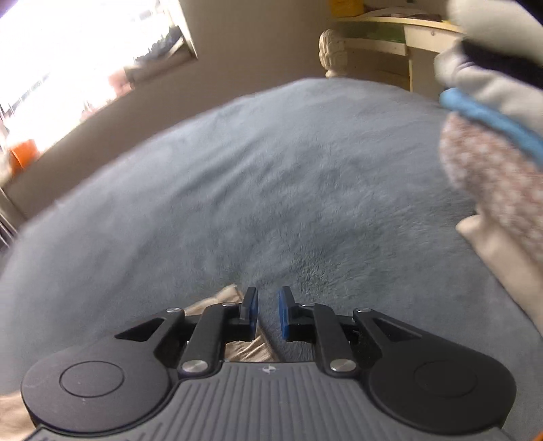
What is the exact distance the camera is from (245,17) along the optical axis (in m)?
0.880

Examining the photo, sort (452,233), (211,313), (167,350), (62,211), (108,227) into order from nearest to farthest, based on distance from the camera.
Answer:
(167,350) → (211,313) → (452,233) → (108,227) → (62,211)

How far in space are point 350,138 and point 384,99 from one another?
185 millimetres

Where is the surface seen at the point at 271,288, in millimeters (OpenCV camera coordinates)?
(2, 46, 210)

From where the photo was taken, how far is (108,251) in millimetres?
310

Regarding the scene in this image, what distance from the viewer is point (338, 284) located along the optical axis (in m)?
0.196

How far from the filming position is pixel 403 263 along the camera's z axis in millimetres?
191

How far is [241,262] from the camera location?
0.237m

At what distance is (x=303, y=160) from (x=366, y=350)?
11.21 inches

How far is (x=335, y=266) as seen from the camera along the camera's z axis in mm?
208

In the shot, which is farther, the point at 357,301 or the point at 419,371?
the point at 357,301

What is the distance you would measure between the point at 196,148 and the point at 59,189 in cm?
119.6

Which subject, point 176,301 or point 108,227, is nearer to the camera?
point 176,301

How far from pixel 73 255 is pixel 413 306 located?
47.4 centimetres

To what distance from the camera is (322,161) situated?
0.312m

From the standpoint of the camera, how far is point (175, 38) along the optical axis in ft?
3.462

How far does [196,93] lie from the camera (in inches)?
41.54

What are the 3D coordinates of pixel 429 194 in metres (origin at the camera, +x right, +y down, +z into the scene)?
(0.170, -0.041, 0.231)

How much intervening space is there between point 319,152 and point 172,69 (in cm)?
105.9

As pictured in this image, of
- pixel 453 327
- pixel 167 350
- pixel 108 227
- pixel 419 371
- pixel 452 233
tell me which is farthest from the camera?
pixel 108 227

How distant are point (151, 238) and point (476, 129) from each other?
0.355 m

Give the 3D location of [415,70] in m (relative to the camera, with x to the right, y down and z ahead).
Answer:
(0.562, -0.625, 0.713)

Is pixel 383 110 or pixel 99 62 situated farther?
pixel 99 62
